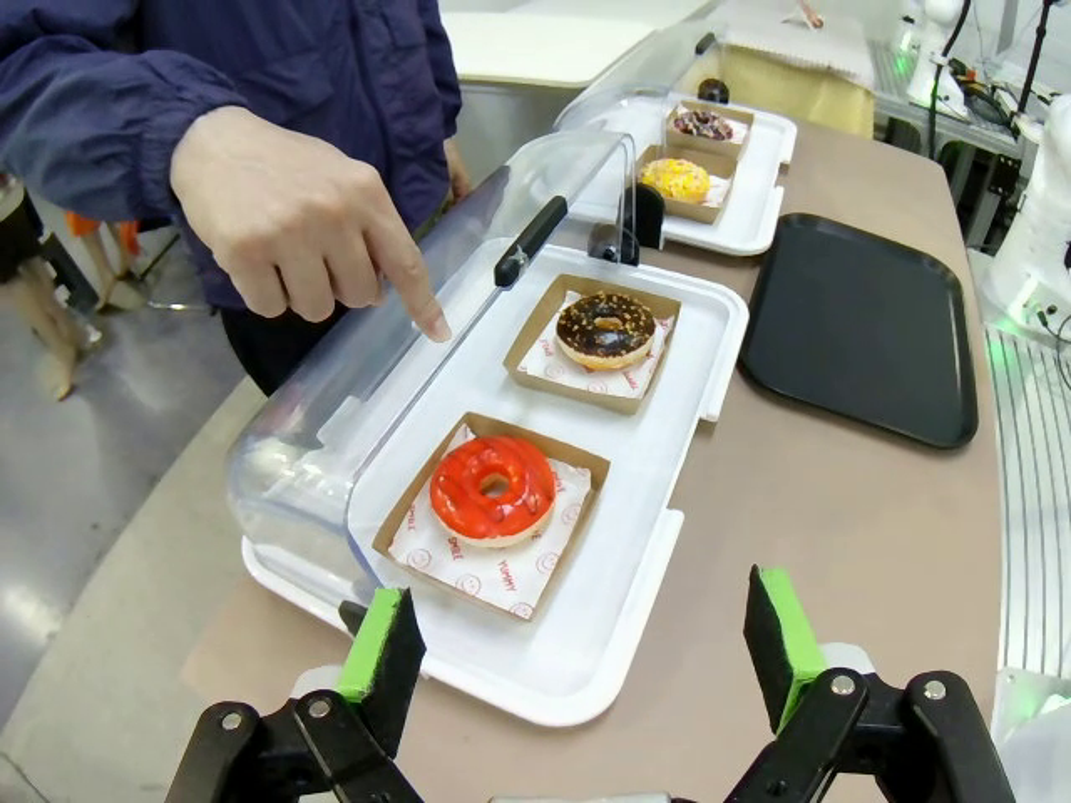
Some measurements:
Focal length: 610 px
the depth move for the white tray at <553, 670> to reach the cardboard holder at <666, 308>, relative to the camera, is farther
The side of the image the black rectangular plastic tray at <857, 333> must move toward to reach the white tray at <553, 670> is the left.
To place the black rectangular plastic tray at <857, 333> at the cardboard holder at <666, 308>, the robot would have to move it horizontally to the left in the image.
Taking the black rectangular plastic tray at <857, 333> as reference, the red donut at <492, 485> appears on the left side in the photo.
